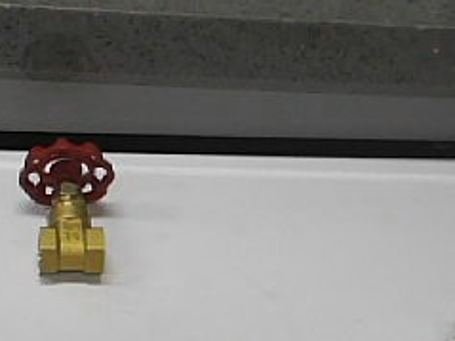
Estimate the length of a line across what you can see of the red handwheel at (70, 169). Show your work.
Actual span ≈ 5.1 cm
Edges: (21, 174), (112, 166)
Span in pixels = √((112 − 21)² + (174 − 166)²) = 91 px
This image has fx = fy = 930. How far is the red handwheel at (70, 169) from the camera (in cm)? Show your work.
Depth = focal length × actual span / span in pixels = 930 × 5.1 / 91 = 52.1 cm
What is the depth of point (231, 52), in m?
0.541
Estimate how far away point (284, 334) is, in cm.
47.3
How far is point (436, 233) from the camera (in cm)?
55.3
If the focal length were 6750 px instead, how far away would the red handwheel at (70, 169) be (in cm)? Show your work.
Depth = focal length × actual span / span in pixels = 6750 × 5.1 / 91 = 378.3 cm
